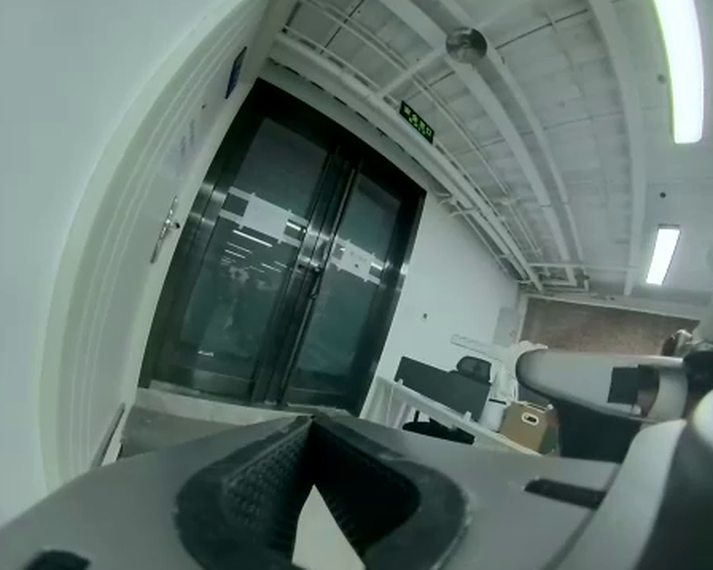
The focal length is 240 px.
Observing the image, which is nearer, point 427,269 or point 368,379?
point 368,379

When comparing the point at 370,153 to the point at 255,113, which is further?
the point at 370,153

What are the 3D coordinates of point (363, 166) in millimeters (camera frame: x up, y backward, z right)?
(1078, -2096, 89)

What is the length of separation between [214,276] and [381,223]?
1.53 meters

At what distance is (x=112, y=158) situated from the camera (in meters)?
0.25

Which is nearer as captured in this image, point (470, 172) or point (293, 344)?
point (293, 344)

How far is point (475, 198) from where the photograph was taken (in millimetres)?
2228

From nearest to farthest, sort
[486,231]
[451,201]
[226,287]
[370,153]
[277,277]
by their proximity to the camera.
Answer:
[226,287] < [277,277] < [370,153] < [451,201] < [486,231]

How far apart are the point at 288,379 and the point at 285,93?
89.43 inches

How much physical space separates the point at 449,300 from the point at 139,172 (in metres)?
2.87

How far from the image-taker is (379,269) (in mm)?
2269

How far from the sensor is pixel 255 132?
5.047ft

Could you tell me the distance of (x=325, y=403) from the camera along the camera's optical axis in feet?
6.61

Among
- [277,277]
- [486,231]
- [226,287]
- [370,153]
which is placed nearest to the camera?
[226,287]

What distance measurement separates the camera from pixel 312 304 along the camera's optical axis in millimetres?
1843

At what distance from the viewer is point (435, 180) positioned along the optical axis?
2.51 meters

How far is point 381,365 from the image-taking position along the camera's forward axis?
2205 mm

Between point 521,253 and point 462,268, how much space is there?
2.965ft

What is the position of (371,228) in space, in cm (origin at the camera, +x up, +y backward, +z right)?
(51.6, -219.2, 14.4)

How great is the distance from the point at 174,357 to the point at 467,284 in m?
3.14

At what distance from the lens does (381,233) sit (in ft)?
7.40

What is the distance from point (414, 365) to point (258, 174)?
6.431ft

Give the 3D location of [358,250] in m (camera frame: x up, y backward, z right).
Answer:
(0.302, -2.120, 0.024)
